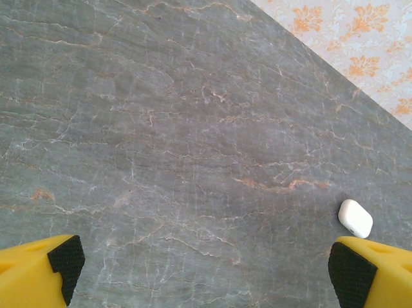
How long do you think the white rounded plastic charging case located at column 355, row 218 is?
6.0 centimeters.
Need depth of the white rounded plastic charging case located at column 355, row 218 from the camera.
38.3 centimeters.
